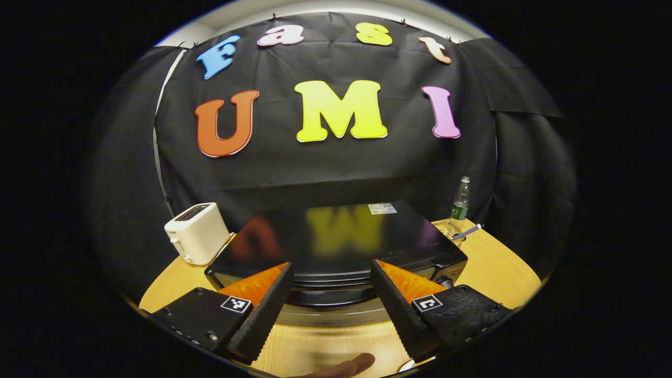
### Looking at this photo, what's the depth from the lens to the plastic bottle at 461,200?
39.4cm

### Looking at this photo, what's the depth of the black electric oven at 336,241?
19.3cm

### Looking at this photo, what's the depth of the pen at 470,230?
26.3cm

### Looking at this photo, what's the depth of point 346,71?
47.6cm

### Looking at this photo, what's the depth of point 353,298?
12.0cm

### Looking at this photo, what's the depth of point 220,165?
51.1cm

